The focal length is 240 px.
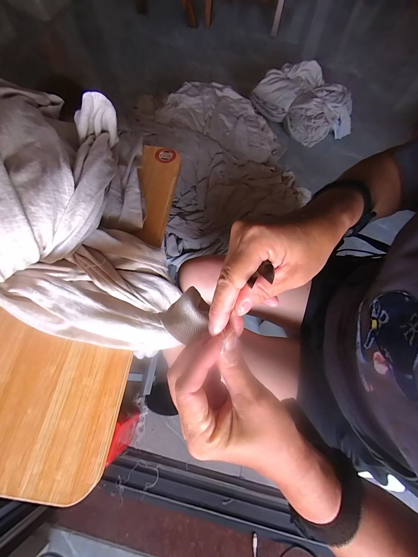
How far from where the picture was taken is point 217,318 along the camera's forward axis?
18.0 cm

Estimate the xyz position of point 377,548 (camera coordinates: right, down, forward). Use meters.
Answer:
(0.130, 0.205, 0.197)

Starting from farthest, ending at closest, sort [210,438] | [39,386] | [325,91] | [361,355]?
[325,91]
[39,386]
[361,355]
[210,438]

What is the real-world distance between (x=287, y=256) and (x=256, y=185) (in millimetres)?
658

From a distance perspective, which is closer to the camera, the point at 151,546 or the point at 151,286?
the point at 151,286

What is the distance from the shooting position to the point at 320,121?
96.2 centimetres

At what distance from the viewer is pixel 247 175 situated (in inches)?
30.95

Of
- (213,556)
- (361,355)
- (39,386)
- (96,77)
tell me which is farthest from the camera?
(96,77)

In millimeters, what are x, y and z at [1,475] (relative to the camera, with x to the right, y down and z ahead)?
(-234, 220, 297)

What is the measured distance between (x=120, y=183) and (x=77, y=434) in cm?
35.7

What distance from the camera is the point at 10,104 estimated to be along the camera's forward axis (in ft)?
1.042

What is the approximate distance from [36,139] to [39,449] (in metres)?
0.390

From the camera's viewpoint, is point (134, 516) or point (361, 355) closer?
point (361, 355)

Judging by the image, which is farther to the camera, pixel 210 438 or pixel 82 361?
pixel 82 361

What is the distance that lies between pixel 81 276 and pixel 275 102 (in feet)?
3.758

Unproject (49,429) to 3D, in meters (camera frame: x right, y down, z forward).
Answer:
(-0.194, 0.181, 0.314)

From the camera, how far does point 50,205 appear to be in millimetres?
274

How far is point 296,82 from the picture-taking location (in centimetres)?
97.9

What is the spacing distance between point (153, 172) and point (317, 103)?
36.38 inches

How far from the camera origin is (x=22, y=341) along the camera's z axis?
1.147ft

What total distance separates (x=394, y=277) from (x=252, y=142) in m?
0.761

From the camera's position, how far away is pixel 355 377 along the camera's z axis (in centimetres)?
34.1

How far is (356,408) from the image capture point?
1.093 ft
